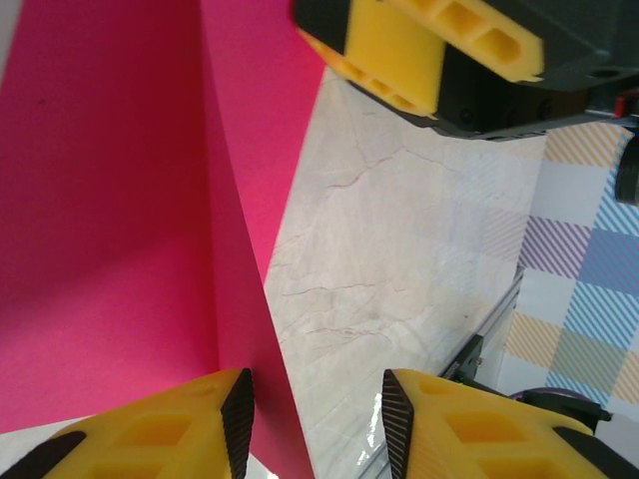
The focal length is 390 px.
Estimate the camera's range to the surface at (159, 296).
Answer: Around 0.126 meters.
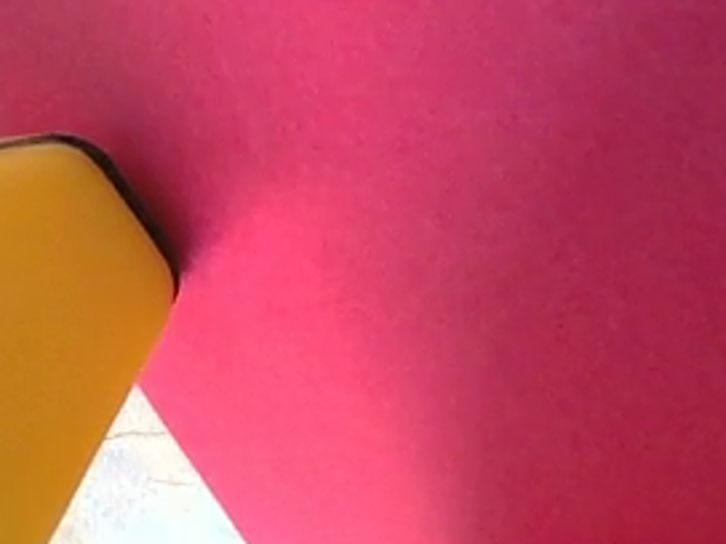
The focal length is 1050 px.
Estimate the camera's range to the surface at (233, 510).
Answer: Around 0.108 meters.
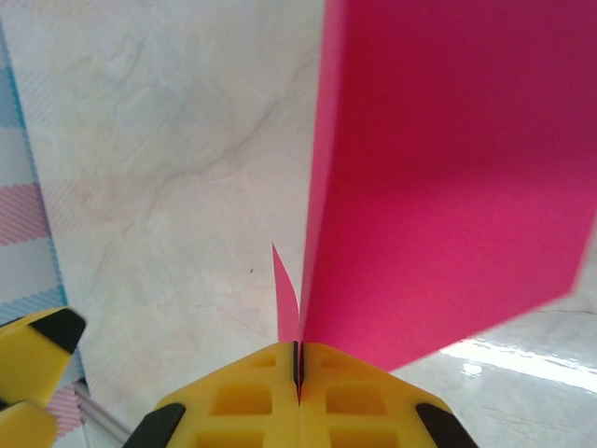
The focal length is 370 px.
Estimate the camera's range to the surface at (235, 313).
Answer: Around 0.310 meters.
